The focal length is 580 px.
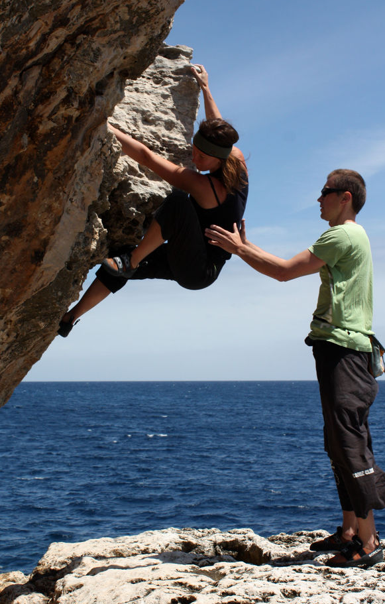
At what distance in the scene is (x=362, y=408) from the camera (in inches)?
191

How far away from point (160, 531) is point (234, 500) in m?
22.2

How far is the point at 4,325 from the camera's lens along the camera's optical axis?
522 cm

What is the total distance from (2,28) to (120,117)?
287cm

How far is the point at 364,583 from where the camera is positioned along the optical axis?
4.28 metres

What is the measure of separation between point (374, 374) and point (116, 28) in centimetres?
347

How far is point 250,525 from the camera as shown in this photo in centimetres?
2298

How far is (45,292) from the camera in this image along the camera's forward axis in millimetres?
5360

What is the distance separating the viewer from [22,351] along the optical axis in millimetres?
5909

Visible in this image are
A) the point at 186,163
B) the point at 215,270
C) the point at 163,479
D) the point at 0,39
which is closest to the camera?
the point at 0,39

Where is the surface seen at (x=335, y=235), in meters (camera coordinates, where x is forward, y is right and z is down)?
(4.90, 1.20, -0.56)

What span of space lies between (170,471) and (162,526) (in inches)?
588

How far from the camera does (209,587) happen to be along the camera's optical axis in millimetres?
4442

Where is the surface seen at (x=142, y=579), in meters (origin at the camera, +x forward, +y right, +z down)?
(4.68, -0.40, 2.24)

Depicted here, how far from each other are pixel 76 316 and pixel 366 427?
9.85 ft

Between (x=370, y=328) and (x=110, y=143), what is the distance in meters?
2.80

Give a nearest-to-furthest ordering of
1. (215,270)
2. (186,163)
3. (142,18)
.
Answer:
1. (142,18)
2. (215,270)
3. (186,163)

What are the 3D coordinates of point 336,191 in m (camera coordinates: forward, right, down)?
(5.22, 1.28, -0.98)

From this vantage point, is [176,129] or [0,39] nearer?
[0,39]

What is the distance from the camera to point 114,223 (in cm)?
632

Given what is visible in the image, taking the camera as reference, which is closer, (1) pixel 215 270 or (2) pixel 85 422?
(1) pixel 215 270

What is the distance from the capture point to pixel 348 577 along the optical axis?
4.43 meters

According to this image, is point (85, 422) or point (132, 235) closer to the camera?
point (132, 235)
